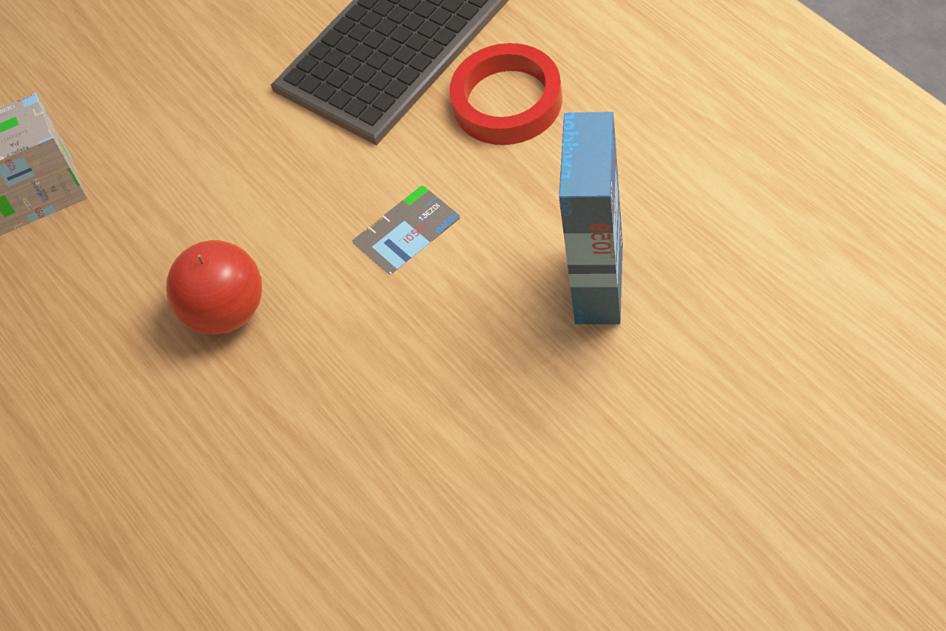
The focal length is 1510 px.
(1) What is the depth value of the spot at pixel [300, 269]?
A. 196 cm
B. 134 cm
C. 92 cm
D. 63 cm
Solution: B.
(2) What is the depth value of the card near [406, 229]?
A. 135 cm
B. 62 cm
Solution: A.
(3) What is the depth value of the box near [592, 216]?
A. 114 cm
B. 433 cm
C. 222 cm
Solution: A.
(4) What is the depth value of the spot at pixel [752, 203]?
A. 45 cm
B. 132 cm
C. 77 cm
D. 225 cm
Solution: B.
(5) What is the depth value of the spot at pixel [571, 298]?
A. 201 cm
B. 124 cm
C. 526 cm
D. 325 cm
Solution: B.
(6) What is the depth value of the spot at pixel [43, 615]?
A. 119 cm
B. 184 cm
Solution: A.
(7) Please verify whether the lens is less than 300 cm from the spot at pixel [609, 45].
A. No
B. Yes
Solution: B.
